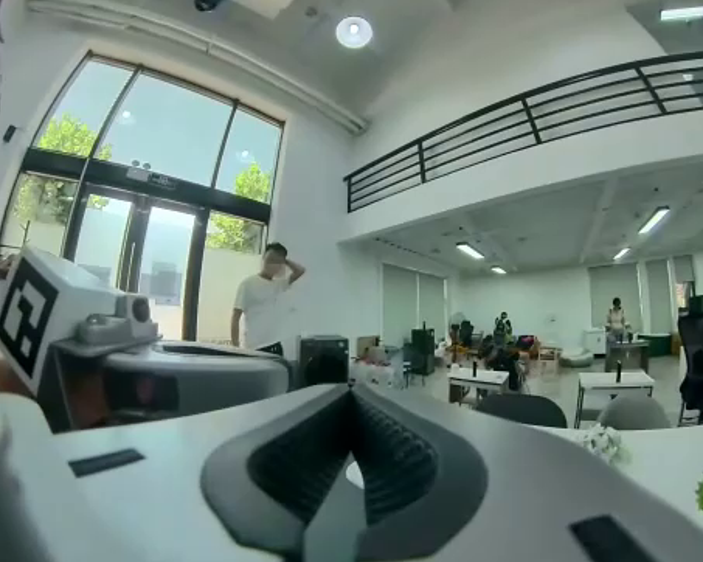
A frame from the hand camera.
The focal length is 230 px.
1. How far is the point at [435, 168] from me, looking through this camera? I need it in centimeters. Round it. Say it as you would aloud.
Three hundred centimetres
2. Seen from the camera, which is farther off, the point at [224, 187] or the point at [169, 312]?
The point at [224, 187]
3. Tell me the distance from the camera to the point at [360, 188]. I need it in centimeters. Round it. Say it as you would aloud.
Four hundred thirteen centimetres
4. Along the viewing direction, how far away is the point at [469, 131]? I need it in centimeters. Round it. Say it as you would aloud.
Two hundred sixty centimetres
